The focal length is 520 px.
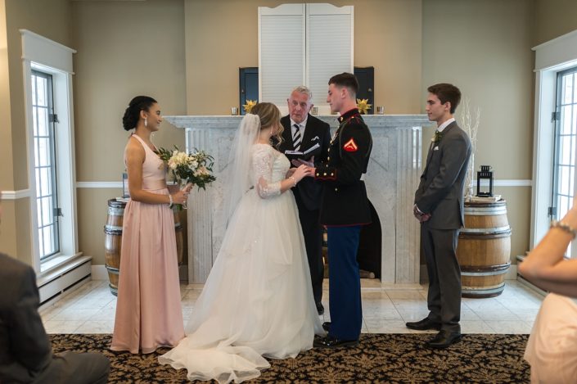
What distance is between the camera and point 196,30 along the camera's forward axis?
5422mm

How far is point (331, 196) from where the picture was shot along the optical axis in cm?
359

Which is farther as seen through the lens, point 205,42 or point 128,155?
point 205,42

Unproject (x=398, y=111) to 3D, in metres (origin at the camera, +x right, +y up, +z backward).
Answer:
(1.15, 0.84, -5.43)

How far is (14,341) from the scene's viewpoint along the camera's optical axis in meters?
1.68

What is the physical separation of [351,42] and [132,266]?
3152mm

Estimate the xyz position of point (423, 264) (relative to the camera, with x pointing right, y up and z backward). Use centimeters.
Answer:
(148, -80, -569)

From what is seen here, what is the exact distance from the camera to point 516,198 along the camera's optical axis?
565 cm

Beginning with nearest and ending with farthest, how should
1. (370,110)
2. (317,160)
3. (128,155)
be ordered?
(128,155), (317,160), (370,110)

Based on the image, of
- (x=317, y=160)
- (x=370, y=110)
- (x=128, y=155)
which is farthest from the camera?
(x=370, y=110)

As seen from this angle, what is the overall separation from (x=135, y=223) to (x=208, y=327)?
869mm

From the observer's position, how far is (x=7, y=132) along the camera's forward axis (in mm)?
4348

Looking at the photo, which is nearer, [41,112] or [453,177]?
[453,177]

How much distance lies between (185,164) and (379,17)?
2911 millimetres

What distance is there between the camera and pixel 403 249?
5.42m

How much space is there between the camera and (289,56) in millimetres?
5270

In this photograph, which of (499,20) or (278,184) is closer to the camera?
(278,184)

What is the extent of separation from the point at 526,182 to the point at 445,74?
147cm

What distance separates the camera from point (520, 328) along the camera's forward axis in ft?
13.6

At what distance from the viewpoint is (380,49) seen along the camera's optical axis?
541 centimetres

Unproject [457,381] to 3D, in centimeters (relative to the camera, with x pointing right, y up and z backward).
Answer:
(103, -115, -316)

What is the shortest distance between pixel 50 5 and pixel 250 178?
3.04 m

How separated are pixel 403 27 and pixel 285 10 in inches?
48.8
